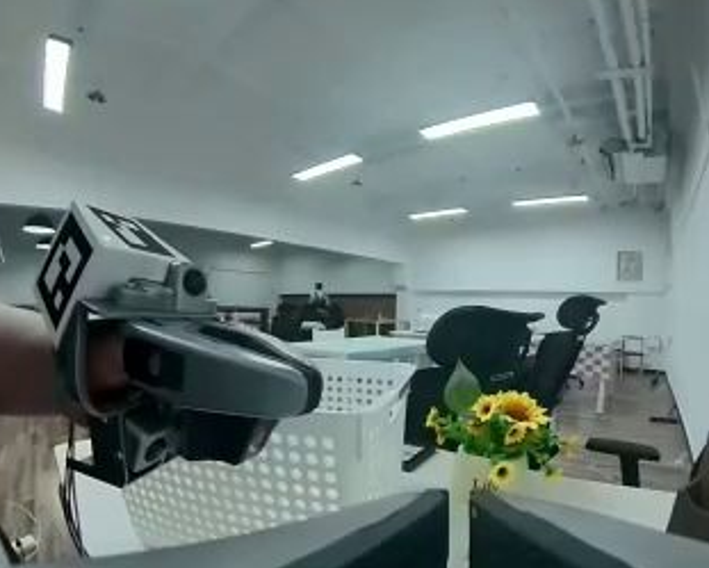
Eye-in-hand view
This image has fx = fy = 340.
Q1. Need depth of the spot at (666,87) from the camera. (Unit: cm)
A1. 230.3 cm.

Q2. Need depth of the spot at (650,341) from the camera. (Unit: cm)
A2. 425.2 cm.

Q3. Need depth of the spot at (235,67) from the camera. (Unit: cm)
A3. 380.5 cm.

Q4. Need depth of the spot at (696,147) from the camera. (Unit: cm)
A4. 175.6 cm.

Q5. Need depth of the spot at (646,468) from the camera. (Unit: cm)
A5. 164.3 cm.

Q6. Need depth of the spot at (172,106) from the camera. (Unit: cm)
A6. 449.0 cm.

